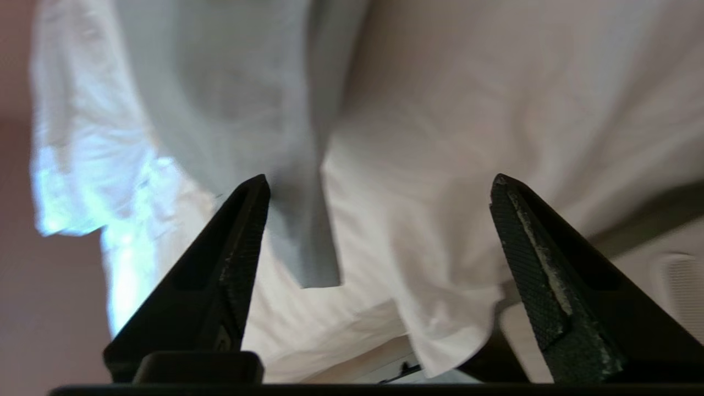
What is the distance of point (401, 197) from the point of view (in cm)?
25.7

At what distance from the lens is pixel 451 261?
0.28 meters

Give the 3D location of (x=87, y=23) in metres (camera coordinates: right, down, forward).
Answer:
(-0.660, -0.439, 0.868)

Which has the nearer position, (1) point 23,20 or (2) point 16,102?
(1) point 23,20

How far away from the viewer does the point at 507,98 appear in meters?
0.20

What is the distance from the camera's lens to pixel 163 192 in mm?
970

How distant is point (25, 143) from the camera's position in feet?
7.73

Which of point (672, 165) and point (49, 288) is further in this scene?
point (49, 288)

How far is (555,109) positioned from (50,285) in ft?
8.74

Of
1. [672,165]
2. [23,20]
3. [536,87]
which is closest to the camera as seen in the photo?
[536,87]

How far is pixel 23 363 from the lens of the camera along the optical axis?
5.920 feet

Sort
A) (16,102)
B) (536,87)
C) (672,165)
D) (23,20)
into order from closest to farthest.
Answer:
(536,87) < (672,165) < (23,20) < (16,102)

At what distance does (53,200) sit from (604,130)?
1.79 meters

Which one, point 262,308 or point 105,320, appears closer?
point 262,308

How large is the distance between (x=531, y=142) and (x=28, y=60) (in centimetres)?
295.6

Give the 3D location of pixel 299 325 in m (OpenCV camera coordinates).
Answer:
(-0.079, 0.184, 0.519)

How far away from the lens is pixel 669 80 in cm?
18.3

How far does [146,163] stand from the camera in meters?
1.03

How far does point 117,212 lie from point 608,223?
1297mm

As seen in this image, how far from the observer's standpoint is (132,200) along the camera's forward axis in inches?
44.24

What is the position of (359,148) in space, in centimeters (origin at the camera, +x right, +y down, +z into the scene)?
(0.5, -3.8, 26.1)

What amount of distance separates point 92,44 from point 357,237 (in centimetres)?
87.5

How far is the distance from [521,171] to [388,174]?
3.47 inches
